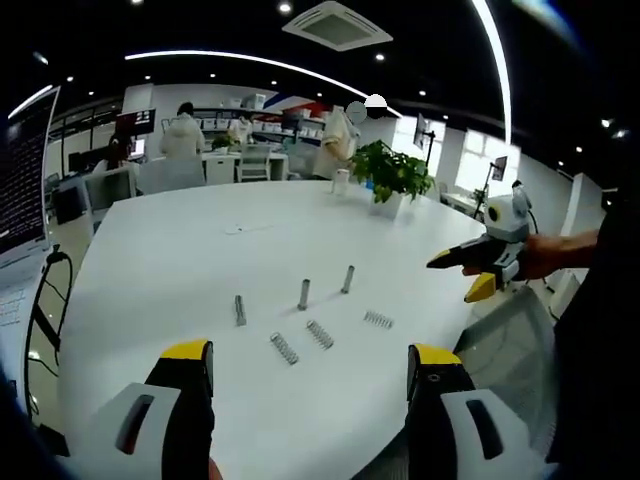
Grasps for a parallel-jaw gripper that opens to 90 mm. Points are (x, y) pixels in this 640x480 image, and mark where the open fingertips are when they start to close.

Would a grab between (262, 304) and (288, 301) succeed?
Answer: No

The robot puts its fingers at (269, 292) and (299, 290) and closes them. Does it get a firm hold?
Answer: No

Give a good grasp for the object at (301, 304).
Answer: [[291, 297], [315, 292]]

